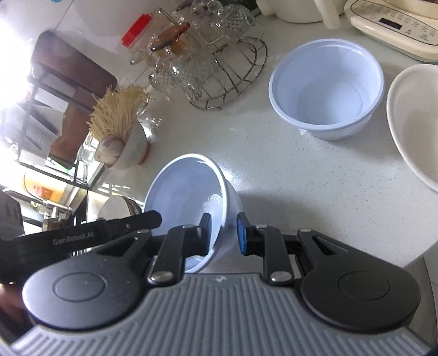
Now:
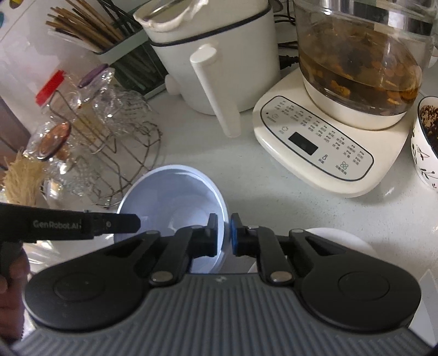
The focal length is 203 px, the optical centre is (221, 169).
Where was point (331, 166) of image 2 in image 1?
[416, 36]
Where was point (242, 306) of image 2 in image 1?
on the gripper
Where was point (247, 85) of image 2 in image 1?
out of view
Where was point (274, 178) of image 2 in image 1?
[376, 55]
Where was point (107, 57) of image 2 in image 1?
out of view
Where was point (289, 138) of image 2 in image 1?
[379, 21]
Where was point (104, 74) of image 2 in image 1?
out of view
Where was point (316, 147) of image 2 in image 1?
[401, 25]
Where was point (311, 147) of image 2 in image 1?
[397, 25]
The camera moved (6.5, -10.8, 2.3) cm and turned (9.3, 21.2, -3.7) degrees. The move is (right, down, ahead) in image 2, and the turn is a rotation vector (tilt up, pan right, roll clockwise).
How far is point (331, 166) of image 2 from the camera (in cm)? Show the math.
In image 1: (416, 36)
Lens distortion: too large to triangulate
Depth by eye: about 17.1 cm
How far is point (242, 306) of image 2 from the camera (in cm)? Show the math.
In image 1: it moves with the camera, so can't triangulate
Depth by eye: about 4.2 cm
